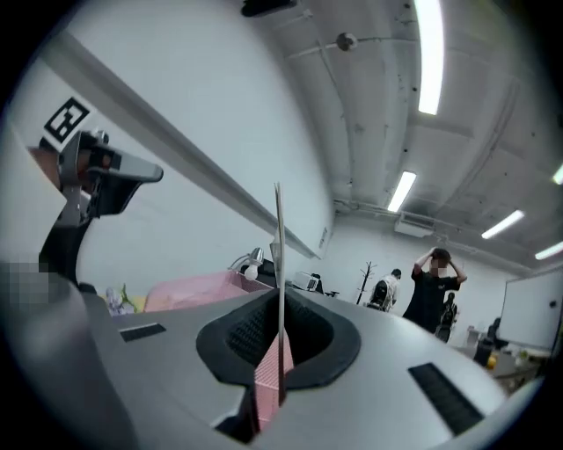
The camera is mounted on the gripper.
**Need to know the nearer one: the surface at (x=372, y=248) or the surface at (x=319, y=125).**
The surface at (x=319, y=125).

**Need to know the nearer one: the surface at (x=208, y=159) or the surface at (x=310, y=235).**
The surface at (x=208, y=159).

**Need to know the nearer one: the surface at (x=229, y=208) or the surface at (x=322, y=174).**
The surface at (x=229, y=208).

